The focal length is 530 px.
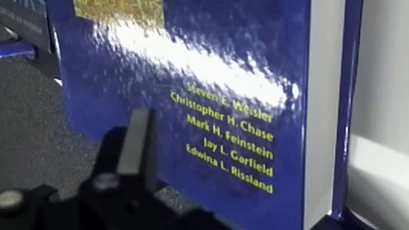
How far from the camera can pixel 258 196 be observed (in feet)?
0.770

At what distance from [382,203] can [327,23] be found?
0.403 ft

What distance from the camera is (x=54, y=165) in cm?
251.9

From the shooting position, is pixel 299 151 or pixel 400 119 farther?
pixel 400 119

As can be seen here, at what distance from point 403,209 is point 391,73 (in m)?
0.071

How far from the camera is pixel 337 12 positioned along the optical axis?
20.1 centimetres

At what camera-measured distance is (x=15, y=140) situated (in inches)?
108.60

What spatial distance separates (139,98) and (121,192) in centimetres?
16.1

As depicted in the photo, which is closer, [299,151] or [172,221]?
[172,221]

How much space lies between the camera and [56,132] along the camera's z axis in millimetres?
2370

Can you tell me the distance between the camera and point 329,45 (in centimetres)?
20.2

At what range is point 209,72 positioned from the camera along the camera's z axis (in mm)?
226

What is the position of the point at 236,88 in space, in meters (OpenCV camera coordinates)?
(0.013, -0.011, 0.218)

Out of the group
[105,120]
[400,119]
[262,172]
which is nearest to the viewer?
[262,172]

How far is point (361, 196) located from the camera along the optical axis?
287 mm

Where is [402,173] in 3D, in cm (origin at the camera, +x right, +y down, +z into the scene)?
(9.6, 2.7, 26.3)

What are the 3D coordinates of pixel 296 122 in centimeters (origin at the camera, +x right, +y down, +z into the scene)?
(3.5, 0.2, 20.2)

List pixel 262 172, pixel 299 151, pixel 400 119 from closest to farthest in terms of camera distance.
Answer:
pixel 299 151
pixel 262 172
pixel 400 119

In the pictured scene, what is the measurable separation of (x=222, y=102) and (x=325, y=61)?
4.9 centimetres

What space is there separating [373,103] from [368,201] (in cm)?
5.7

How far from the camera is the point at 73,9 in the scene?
11.26 inches

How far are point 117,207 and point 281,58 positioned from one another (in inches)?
4.15
